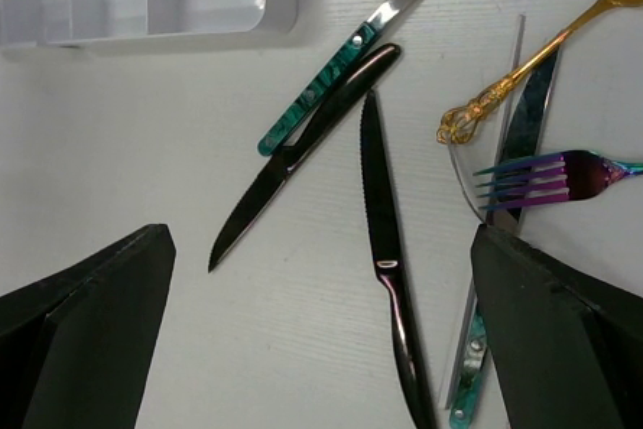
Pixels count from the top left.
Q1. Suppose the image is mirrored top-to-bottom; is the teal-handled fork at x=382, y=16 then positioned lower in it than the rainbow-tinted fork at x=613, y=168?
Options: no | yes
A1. yes

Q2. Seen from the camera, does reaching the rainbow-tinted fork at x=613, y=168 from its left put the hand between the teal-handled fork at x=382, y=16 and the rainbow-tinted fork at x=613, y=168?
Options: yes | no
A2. yes

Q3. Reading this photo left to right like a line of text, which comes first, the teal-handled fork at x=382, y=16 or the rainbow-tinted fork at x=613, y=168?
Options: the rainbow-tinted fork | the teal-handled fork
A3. the teal-handled fork

